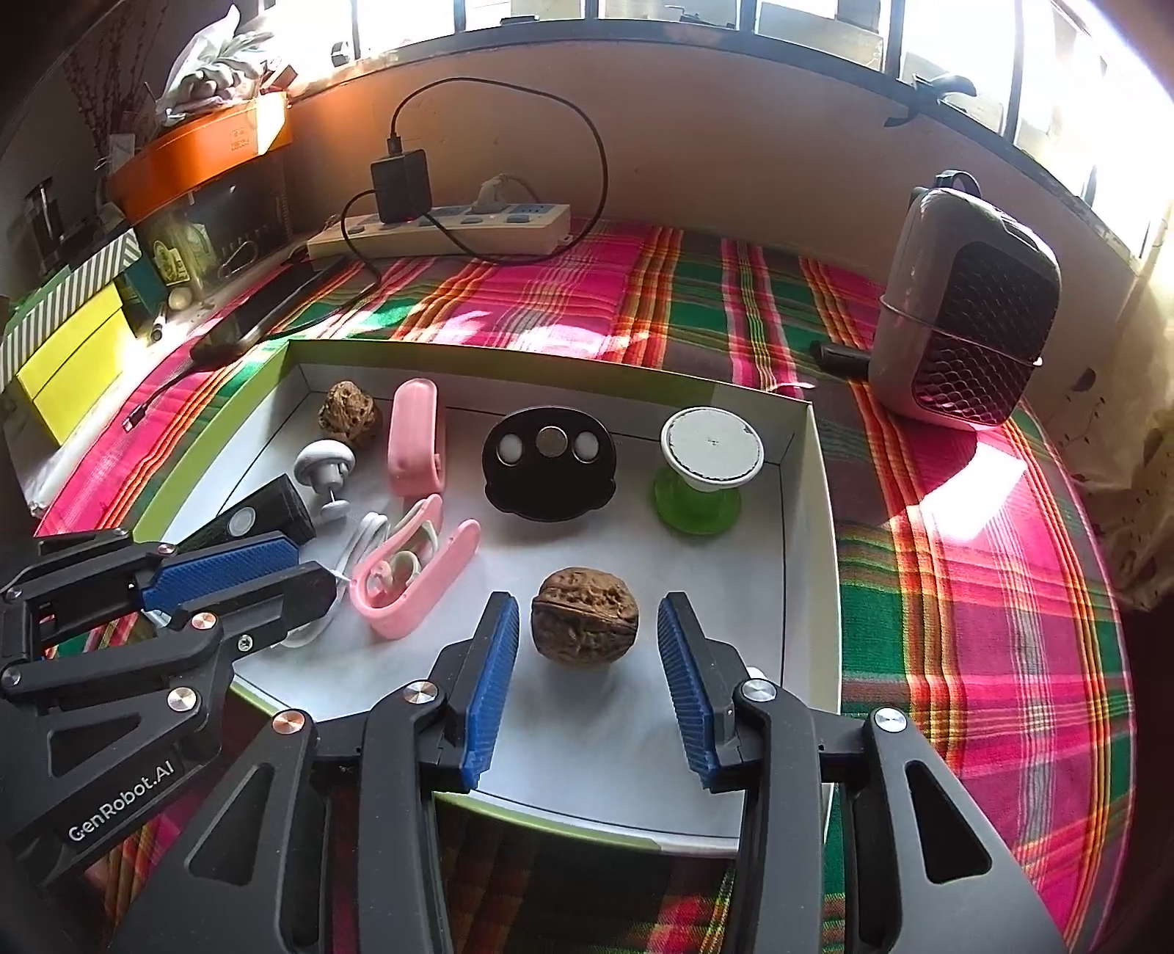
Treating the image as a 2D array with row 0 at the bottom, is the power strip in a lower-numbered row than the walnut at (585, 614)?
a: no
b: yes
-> a
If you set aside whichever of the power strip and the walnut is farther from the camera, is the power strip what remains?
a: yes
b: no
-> b
